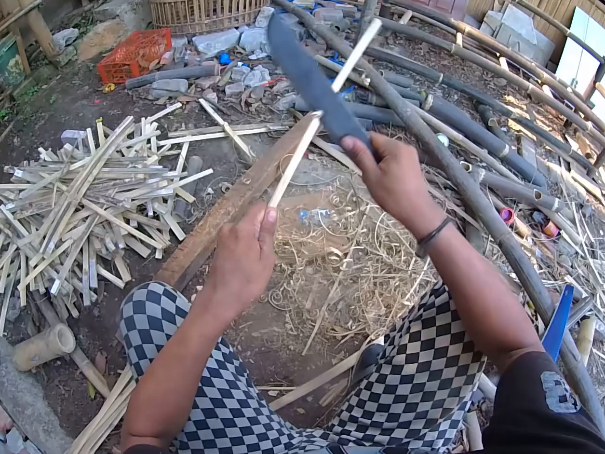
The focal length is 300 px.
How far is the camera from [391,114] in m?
1.104

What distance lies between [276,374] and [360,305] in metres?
0.274

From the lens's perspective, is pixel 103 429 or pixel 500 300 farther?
pixel 103 429

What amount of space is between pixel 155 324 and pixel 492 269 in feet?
1.464

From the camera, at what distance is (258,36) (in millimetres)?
1442

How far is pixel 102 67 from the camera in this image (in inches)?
44.60

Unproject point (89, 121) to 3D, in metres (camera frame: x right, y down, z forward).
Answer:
(-0.986, -0.474, 1.032)

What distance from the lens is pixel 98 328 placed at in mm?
660

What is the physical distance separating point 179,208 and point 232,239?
0.584 meters

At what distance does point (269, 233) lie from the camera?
338 mm

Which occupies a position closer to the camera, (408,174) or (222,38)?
(408,174)

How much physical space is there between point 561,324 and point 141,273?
49.91 inches

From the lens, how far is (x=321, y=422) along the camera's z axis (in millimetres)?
591

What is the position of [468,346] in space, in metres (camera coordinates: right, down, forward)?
(0.242, 0.179, 0.363)

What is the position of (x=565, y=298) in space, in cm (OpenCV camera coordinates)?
(80.4, 22.8, 62.4)

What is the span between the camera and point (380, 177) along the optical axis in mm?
338

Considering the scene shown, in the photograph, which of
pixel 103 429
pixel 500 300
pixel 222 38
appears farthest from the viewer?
pixel 222 38

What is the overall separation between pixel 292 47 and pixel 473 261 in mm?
1530

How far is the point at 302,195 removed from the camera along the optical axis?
35.56 inches

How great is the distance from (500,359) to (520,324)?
2.20 inches

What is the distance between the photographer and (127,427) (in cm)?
27.1

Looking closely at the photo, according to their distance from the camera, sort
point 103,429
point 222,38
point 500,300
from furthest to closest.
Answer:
point 222,38 → point 103,429 → point 500,300
